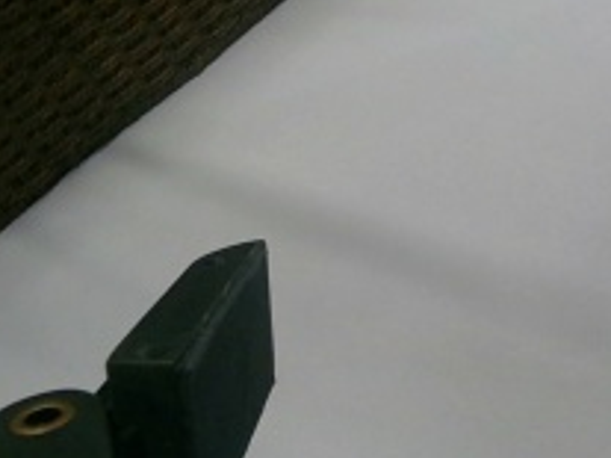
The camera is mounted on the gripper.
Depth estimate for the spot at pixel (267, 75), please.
41.7 cm
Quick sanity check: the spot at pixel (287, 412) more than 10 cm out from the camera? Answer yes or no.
Yes
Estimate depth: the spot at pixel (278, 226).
31.5 cm
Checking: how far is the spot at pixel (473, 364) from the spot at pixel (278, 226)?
12.9 cm
